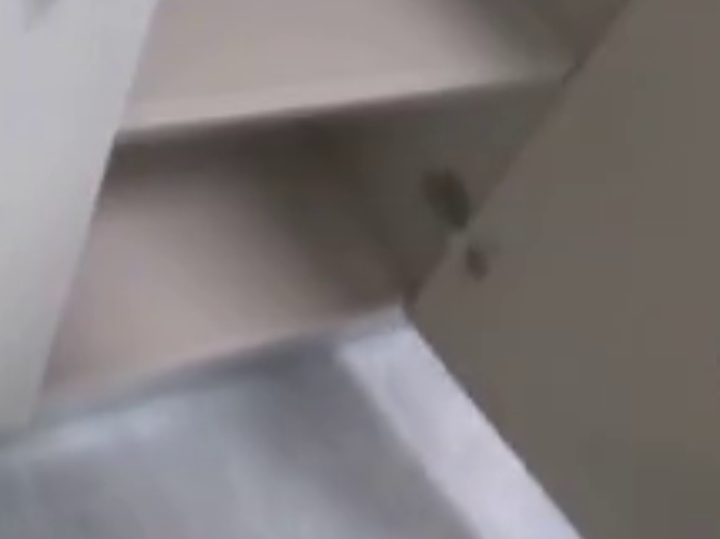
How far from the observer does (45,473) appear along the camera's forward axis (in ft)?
2.88

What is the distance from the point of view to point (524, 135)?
33.70 inches

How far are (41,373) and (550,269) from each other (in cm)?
39.2

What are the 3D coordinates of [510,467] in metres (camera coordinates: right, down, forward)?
(0.147, 0.197, 1.090)

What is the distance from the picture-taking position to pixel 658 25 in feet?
2.47

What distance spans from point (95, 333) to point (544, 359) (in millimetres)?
356

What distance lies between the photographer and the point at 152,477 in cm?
92.1

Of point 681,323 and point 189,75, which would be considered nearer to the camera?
point 189,75

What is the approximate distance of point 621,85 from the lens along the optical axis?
0.78m

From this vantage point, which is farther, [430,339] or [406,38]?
[430,339]

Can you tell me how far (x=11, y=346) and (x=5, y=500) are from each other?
221 mm

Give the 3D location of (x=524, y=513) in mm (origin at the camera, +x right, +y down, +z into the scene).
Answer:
(157, 238, 1062)

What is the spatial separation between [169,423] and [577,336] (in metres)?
0.36

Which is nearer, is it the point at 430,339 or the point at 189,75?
the point at 189,75

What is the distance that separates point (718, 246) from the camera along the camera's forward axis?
76.2cm

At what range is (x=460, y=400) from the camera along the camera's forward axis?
43.81 inches

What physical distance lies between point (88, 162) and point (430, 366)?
610 mm

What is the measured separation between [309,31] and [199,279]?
0.26 metres

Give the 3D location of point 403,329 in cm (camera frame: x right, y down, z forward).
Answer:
(4.2, 6.4, 113.8)

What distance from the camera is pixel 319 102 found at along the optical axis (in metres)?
0.68

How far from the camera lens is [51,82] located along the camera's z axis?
0.50 meters
